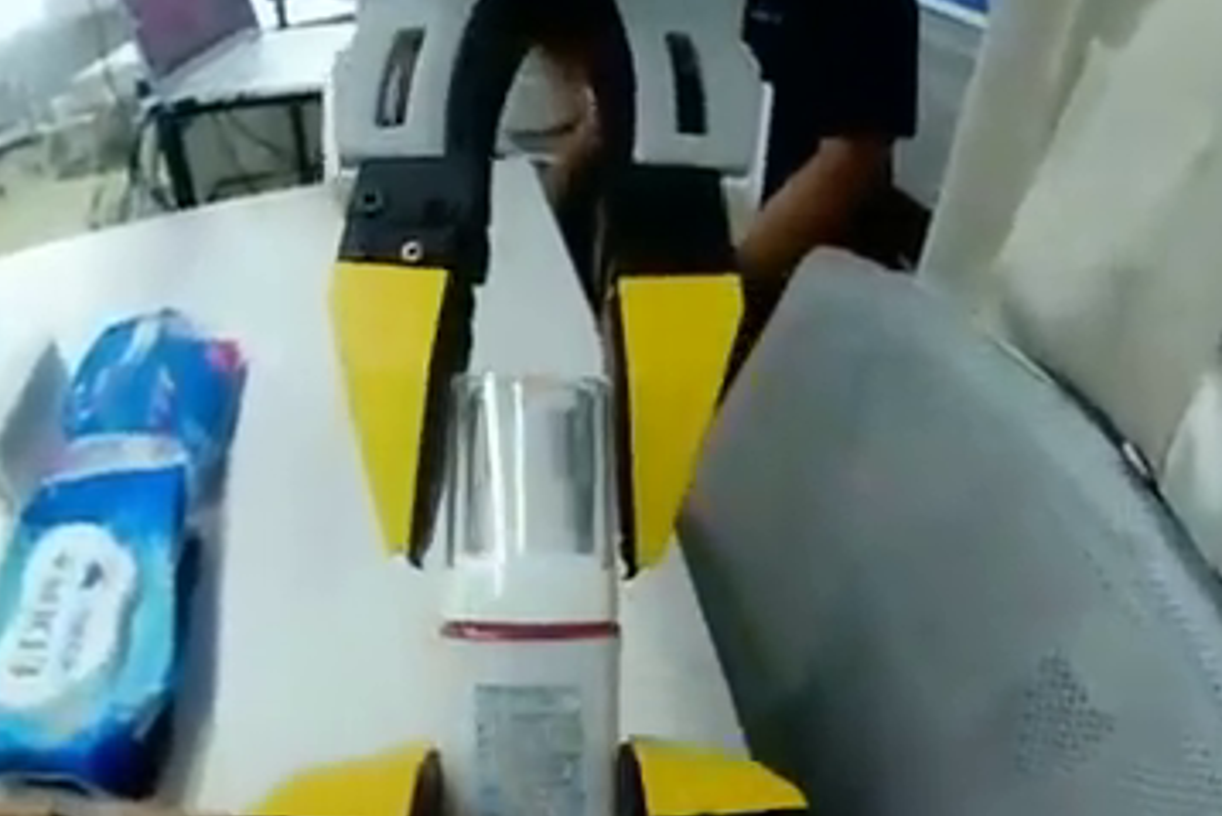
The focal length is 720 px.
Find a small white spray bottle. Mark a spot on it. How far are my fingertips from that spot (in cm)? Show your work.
Where the fingertips would meet: pixel (517, 705), depth ≈ 12.4 cm
Small white spray bottle: pixel (530, 503), depth ≈ 10.7 cm
Forward = object depth - fingertip depth = 10.7 - 12.4 = -1.7 cm
Right of the fingertips ≈ 0.2 cm
Down from the fingertips ≈ -3.9 cm
Distance = √(forward² + right² + down²) = √((-1.7)² + 0.2² + (-3.9)²) = 4.3 cm
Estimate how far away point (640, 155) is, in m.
0.12
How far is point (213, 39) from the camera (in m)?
0.79
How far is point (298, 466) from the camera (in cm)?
40.1
